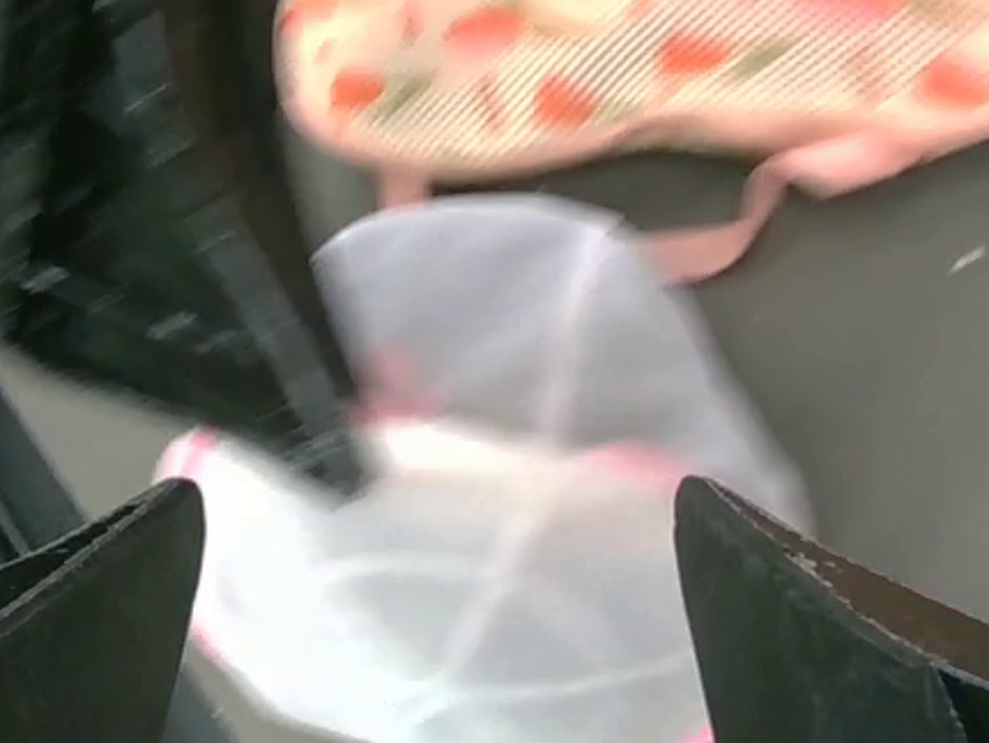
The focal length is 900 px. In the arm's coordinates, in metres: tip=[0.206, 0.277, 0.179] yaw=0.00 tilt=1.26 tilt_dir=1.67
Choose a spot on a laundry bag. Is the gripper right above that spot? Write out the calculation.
Laundry bag: at (472, 619)
Spot straight below the gripper: (522, 564)
Offset right in the image: about -0.014 m
Offset up in the image: about -0.011 m
Image right, in the arm's axes = (cos(yaw), sin(yaw)) = (cos(0.00), sin(0.00)) = (1.000, 0.000)
Image up, in the arm's axes = (-sin(yaw), cos(yaw)) = (0.000, 1.000)
Move = offset right * image right + offset up * image up = -0.014 * (1.000, 0.000) + (-0.011) * (0.000, 1.000) = (-0.014, -0.011) m
Goal = tip + move = (0.206, 0.277) + (-0.014, -0.011) = (0.192, 0.266) m
Distance to move = sqrt((-0.014)^2 + (-0.011)^2) = 0.018 m
Lined up (within 0.02 m)? 0.018 < 0.02, so yes
